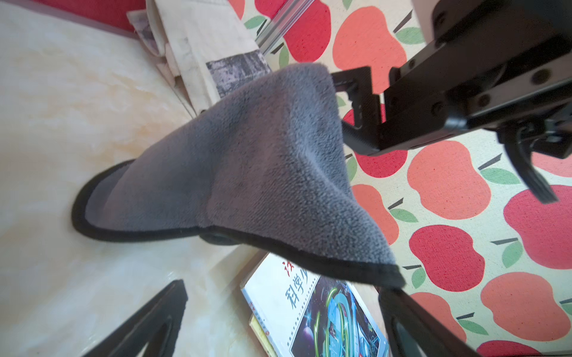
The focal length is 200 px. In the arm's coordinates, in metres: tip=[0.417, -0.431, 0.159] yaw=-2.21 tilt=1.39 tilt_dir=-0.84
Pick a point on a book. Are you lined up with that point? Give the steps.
Book: pixel (308, 309)
Spot straight below the gripper: (153, 337)
Gap right in the picture ≈ 0.165 m
Gap up in the picture ≈ 0.046 m
Picture right, in the arm's axes = (cos(yaw), sin(yaw)) = (cos(-2.21), sin(-2.21)) = (-0.597, -0.803)
Picture up, in the arm's axes = (-sin(yaw), cos(yaw)) = (0.803, -0.597)
Move = gap right × picture right + gap up × picture up = 0.165 × (-0.597, -0.803) + 0.046 × (0.803, -0.597) = (-0.062, -0.160) m
Target = tip + move = (0.417, -0.431) + (-0.062, -0.160) = (0.355, -0.591) m
Length of the move = √((-0.062)² + (-0.160)²) = 0.172 m
Lined up (within 0.02 m)? 0.172 ≥ 0.02, so no
